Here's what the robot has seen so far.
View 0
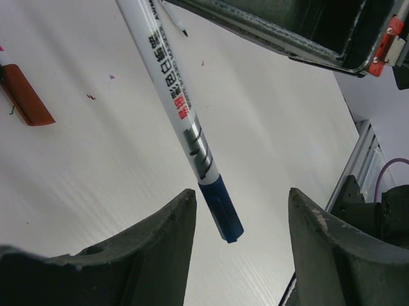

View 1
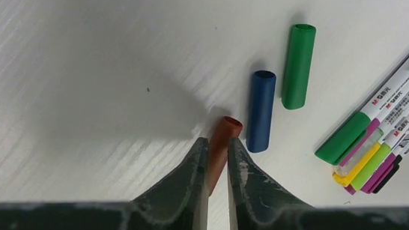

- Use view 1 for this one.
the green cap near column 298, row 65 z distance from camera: 15.7 centimetres
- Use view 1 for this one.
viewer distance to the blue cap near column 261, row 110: 15.7 centimetres
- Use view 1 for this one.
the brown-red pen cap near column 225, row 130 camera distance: 15.5 centimetres
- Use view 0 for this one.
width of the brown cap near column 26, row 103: 1.5 centimetres
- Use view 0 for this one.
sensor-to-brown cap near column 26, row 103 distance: 18.2 centimetres
